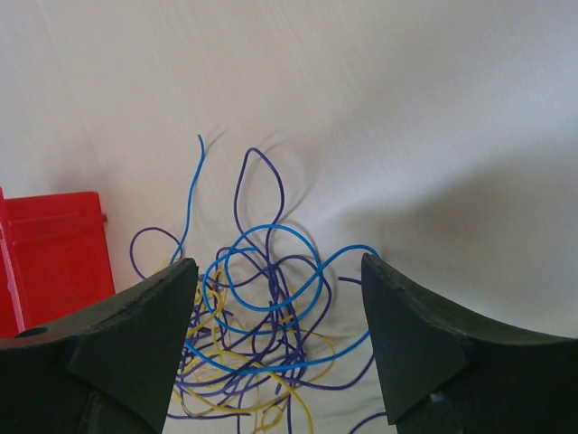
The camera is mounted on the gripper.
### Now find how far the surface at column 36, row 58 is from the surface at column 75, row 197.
16.3 cm

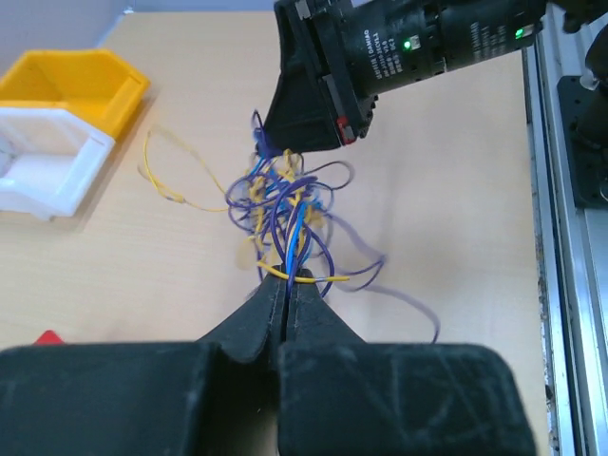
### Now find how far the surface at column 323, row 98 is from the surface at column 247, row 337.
18.9 cm

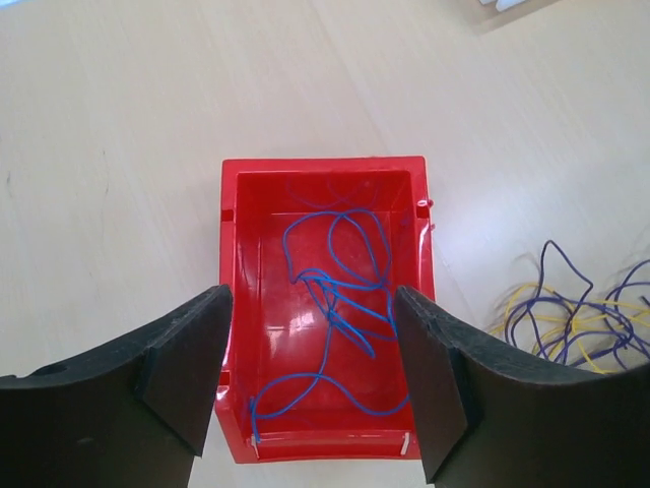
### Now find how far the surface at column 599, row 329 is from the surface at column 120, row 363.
32.1 cm

